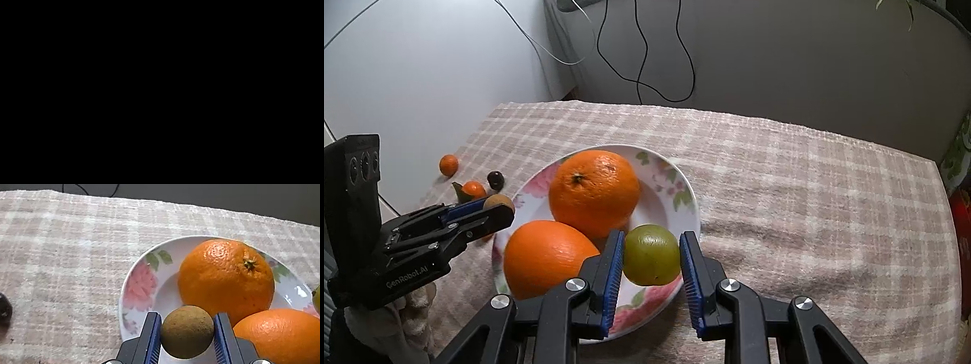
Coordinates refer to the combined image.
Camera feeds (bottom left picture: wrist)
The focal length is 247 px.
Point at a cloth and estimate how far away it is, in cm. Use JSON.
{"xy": [40, 247], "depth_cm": 20.5}
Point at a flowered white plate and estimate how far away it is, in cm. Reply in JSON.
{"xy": [135, 289], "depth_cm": 16.8}
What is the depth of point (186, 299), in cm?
17.5
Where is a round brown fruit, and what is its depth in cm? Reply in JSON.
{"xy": [187, 331], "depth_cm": 10.7}
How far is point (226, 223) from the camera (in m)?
0.330
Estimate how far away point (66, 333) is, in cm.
15.6
